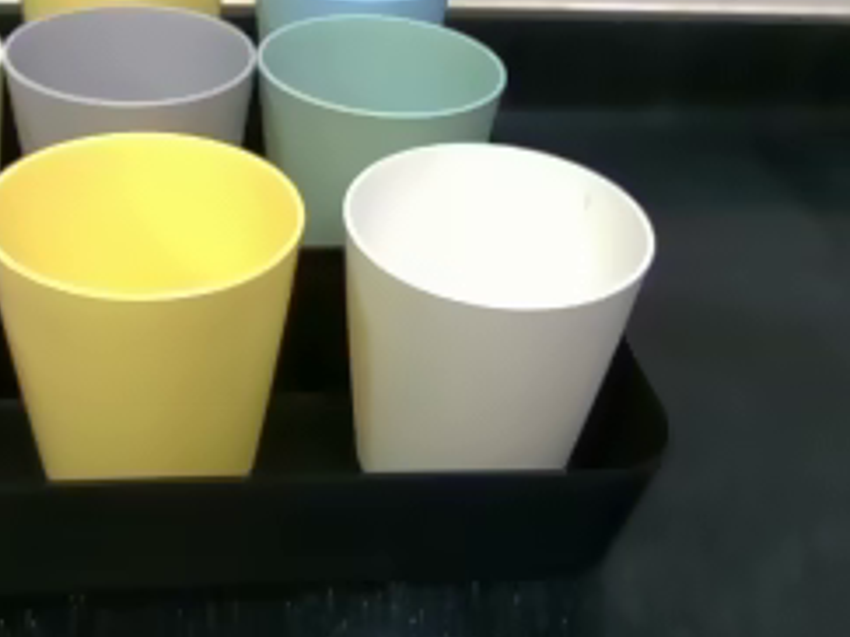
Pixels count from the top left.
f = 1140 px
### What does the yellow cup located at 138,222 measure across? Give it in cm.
6.3 centimetres

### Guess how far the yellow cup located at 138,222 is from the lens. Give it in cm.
30.3 centimetres

